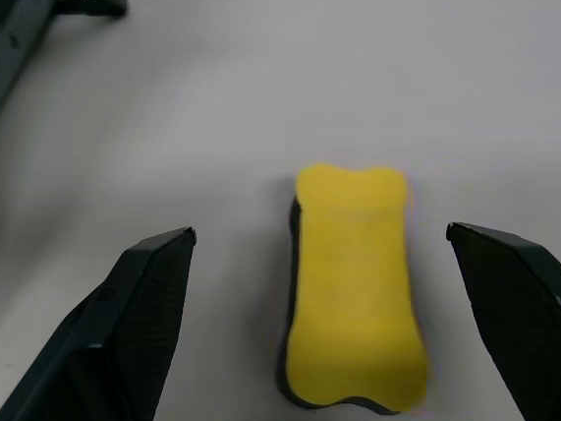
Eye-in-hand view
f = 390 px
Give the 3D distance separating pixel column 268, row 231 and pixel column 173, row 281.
Pixel column 173, row 281 lies at a distance from pixel column 268, row 231 of about 5.4 centimeters.
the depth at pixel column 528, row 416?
Seen from the camera, pixel column 528, row 416 lies at a depth of 7.2 centimeters.
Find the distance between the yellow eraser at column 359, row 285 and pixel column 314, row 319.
The vector from the yellow eraser at column 359, row 285 to pixel column 314, row 319 has a length of 1.6 centimeters.
